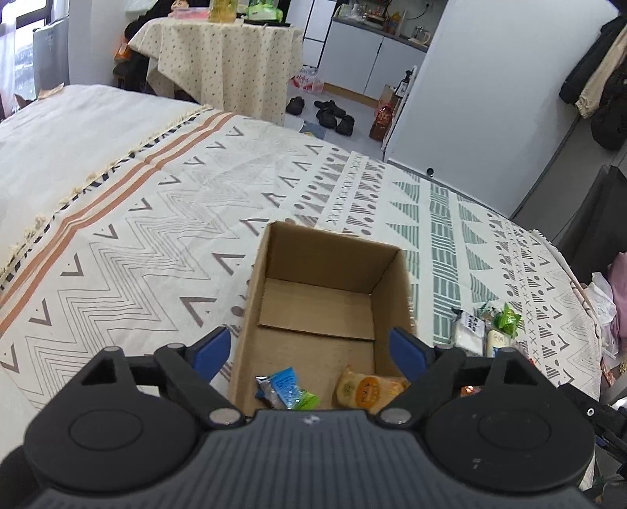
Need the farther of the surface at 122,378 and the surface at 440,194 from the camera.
surface at 440,194
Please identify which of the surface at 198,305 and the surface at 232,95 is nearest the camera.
surface at 198,305
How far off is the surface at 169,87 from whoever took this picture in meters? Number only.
0.986
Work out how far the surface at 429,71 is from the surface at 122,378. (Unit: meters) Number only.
1.669
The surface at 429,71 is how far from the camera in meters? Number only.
1.197
